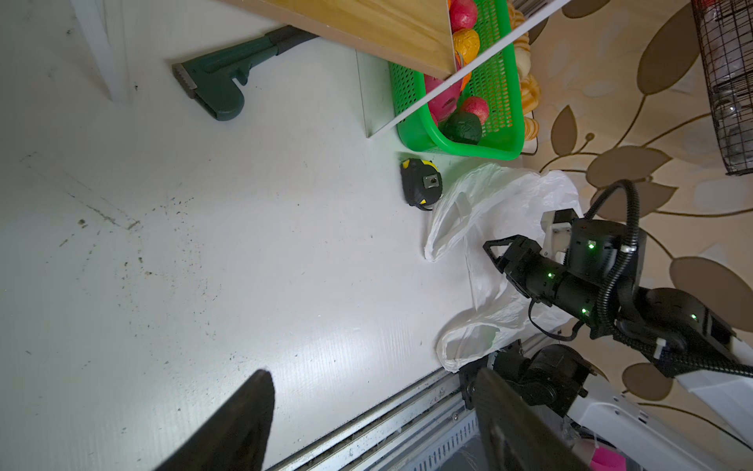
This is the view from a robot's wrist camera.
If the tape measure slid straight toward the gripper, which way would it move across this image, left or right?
left
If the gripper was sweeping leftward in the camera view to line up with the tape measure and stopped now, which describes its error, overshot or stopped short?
overshot
